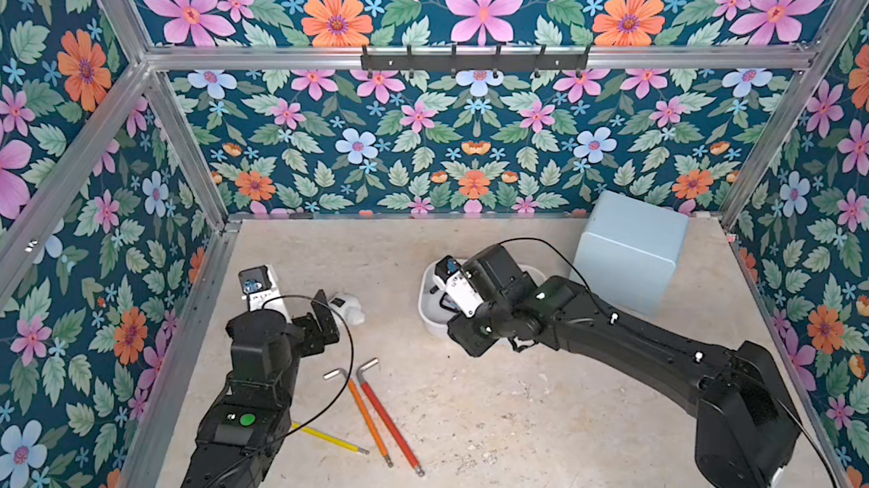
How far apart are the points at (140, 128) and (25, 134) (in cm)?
27.2
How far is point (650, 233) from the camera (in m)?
0.987
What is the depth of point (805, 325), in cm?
100.4
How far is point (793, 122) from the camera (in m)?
1.040
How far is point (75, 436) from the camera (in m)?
0.816
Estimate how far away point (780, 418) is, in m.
0.505
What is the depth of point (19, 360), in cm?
71.3
